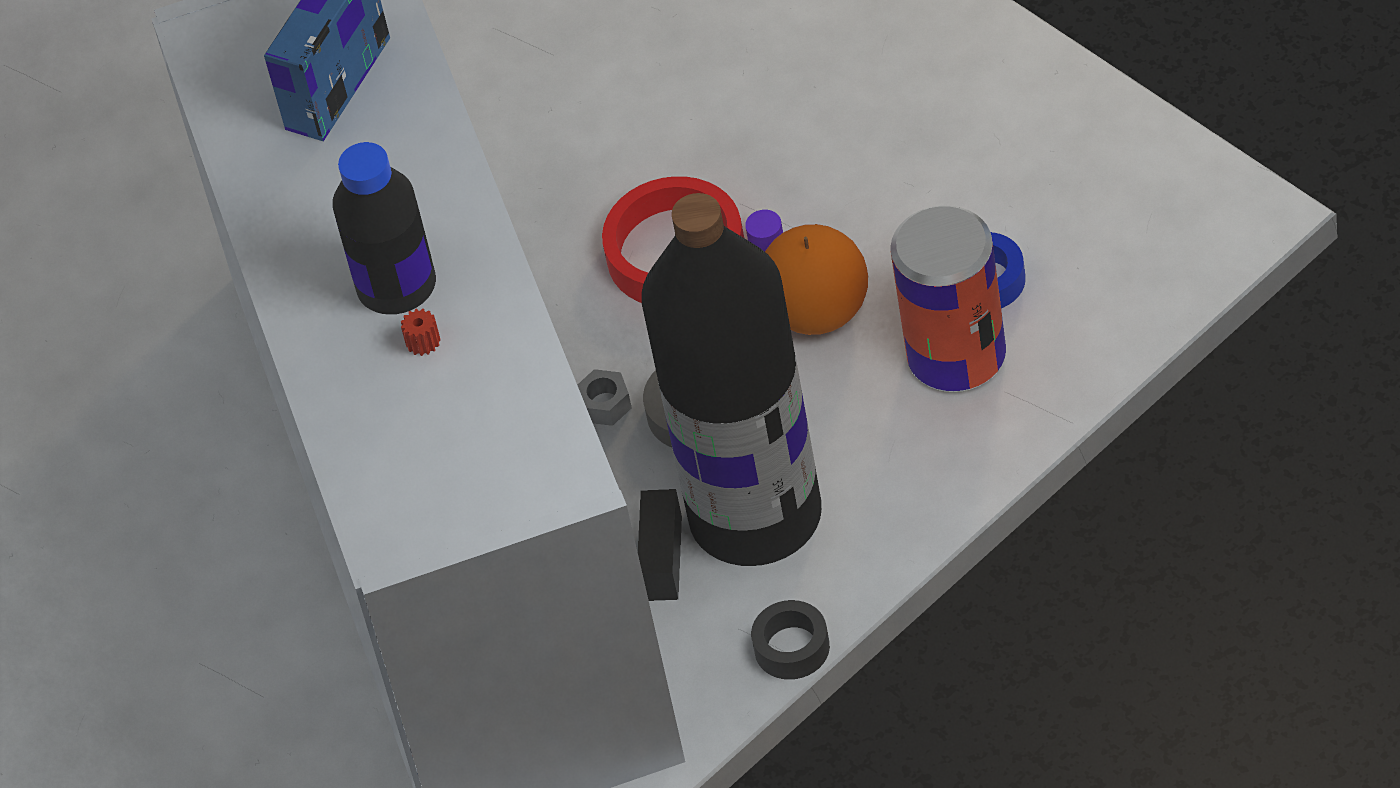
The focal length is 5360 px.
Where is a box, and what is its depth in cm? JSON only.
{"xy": [324, 60], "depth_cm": 333.4}
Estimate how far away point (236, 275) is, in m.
3.496
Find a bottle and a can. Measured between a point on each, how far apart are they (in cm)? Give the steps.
Bottle: pixel (731, 390), depth ≈ 332.2 cm
Can: pixel (948, 298), depth ≈ 345.1 cm
Gap in the image plane ≈ 15.3 cm
Depth gap = 345.1 - 332.2 = 12.9 cm
Total distance = √(gap in the image plane² + depth gap²) = √(15.3² + 12.9²) = 20.0 cm
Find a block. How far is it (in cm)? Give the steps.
Pixel: (660, 543)
Opposite edges: (657, 600), (661, 490)
Size in pixels = √((661 - 657)² + (600 - 490)²) = 110 px
Physical size ≈ 7.3 cm
Depth = focal length × physical size / size in pixels = 5360 × 7.3 / 110 = 355.7 cm
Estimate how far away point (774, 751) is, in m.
4.318
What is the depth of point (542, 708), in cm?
329.3
